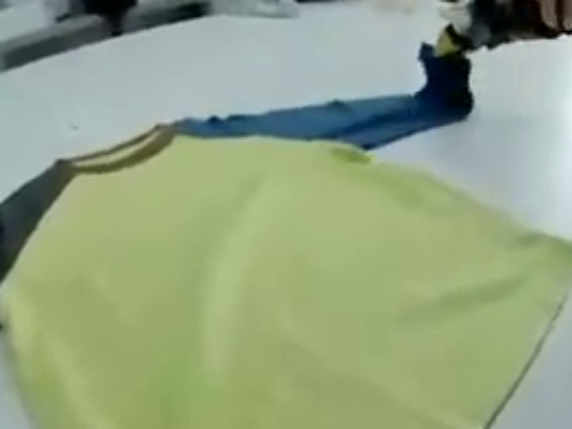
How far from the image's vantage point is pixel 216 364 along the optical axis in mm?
236

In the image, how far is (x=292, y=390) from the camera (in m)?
0.224

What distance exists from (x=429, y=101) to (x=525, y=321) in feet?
1.269

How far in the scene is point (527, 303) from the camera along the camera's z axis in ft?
0.906

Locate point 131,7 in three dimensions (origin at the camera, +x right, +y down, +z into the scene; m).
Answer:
(-0.737, -1.070, 2.085)

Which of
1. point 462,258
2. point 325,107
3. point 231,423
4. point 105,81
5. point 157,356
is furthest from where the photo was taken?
point 105,81

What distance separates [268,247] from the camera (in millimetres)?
324

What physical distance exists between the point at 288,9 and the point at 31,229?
1.048 metres

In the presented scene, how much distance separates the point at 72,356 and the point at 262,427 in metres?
0.119

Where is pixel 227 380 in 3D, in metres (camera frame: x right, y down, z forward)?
(-0.029, 0.086, 0.228)

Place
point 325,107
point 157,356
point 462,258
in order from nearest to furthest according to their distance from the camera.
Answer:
point 157,356, point 462,258, point 325,107

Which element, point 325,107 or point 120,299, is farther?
point 325,107

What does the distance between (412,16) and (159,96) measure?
980 mm

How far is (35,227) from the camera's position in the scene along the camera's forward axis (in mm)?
346

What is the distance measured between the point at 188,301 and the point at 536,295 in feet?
0.772

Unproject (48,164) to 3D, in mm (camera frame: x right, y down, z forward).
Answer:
(-256, -60, 457)

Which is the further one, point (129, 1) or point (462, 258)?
point (129, 1)

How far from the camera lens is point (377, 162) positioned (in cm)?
43.8

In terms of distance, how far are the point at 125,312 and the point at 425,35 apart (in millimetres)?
987

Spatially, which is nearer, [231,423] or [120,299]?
[231,423]

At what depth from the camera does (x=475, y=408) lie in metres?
0.212

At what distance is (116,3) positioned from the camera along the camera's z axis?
2.035 m

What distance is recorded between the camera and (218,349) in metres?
0.245
